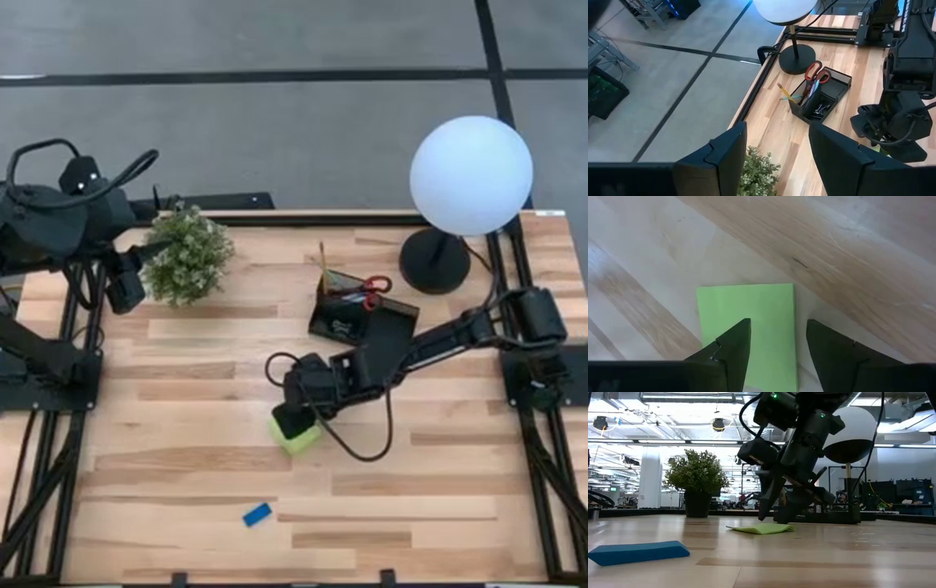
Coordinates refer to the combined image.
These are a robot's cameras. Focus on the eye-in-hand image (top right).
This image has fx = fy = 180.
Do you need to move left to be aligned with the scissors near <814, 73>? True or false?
False

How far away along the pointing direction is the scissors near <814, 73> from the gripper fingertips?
The scissors near <814, 73> is 418mm ahead.

